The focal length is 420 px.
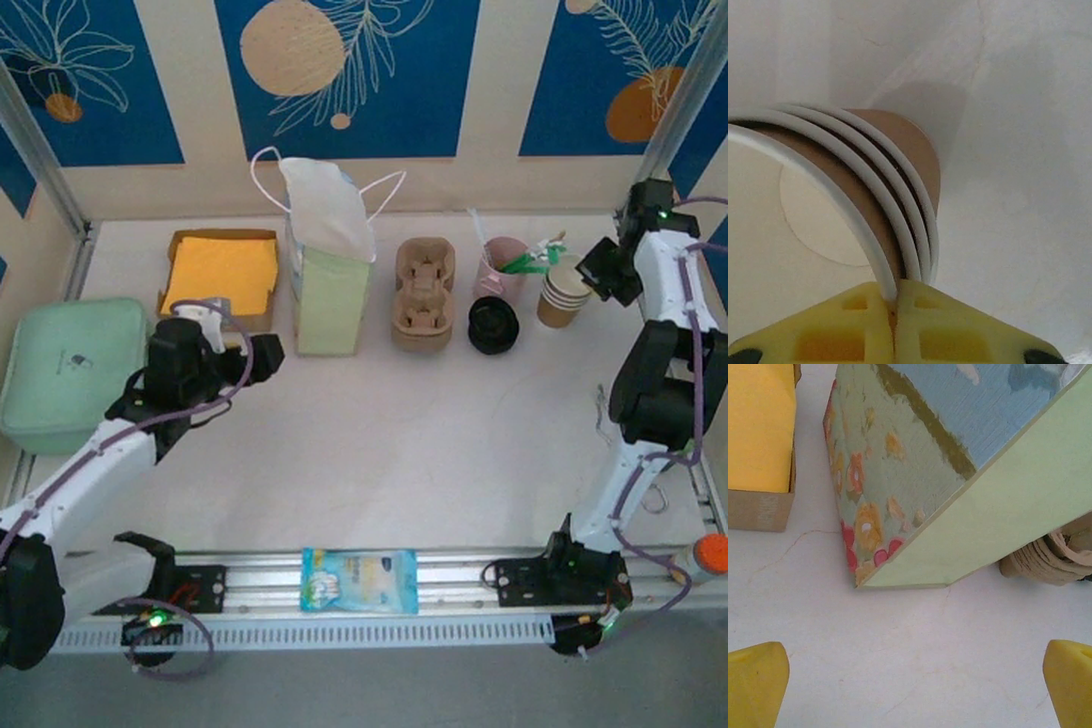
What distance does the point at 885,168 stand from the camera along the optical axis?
104 mm

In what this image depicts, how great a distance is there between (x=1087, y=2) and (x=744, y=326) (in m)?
0.187

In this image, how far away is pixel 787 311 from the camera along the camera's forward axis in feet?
0.499

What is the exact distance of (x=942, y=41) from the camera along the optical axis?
199 mm

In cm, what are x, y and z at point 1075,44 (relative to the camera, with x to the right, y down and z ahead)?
(7.4, -6.1, 18.6)

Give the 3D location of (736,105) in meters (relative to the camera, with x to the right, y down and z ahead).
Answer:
(-0.100, -0.044, 0.233)

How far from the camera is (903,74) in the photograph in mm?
207

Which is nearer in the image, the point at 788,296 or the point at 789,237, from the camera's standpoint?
the point at 788,296

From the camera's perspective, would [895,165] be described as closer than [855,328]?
No

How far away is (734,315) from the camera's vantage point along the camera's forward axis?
140mm

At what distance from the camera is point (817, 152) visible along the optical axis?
0.091 metres

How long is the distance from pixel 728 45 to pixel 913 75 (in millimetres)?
108

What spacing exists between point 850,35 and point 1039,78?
95 mm

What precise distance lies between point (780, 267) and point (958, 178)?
0.096 m

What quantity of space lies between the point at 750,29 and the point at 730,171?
0.111 meters

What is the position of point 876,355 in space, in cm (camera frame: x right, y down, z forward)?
(-0.5, 2.6, 6.4)

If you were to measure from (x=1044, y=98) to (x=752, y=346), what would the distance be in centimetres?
16.9

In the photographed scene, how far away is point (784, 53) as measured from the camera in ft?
0.718

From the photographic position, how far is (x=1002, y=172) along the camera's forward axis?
208 millimetres

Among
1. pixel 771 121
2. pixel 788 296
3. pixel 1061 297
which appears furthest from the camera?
pixel 1061 297

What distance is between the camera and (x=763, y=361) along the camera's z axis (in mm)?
62

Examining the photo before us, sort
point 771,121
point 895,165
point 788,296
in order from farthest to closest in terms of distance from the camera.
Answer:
point 788,296, point 895,165, point 771,121
